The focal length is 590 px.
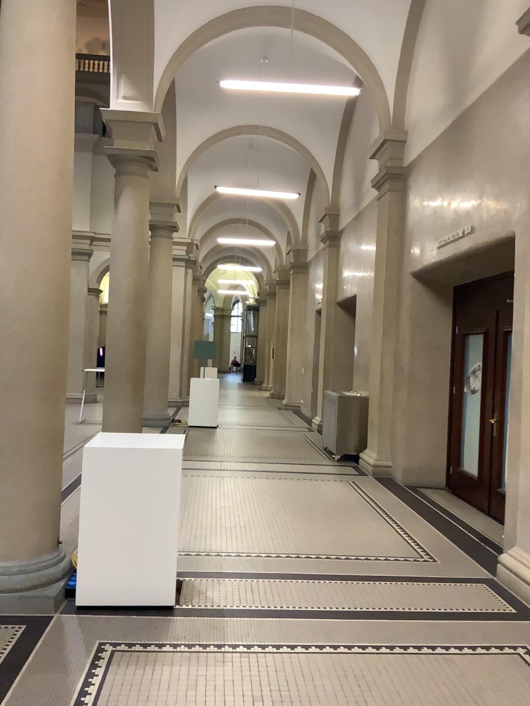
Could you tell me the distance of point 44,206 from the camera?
12.1ft

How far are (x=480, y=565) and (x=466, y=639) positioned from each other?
1.37 m

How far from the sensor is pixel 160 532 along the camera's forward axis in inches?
142

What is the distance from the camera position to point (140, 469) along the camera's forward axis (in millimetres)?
3648

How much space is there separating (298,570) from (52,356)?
232 centimetres

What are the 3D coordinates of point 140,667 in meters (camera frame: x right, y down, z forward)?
(-0.62, 1.63, 2.97)

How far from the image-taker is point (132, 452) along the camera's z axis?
12.1ft

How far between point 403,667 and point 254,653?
79 cm

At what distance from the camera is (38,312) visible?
12.1 ft

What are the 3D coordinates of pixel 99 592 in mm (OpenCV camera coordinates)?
(-1001, 1508, 3582)

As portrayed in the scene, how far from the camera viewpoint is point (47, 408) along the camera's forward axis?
3748 millimetres

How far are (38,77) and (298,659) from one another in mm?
3723

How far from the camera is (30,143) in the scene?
365cm

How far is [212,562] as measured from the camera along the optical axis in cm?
439

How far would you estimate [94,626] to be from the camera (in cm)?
336

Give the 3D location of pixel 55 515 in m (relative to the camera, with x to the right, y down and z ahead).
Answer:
(-1.36, 1.11, 3.84)
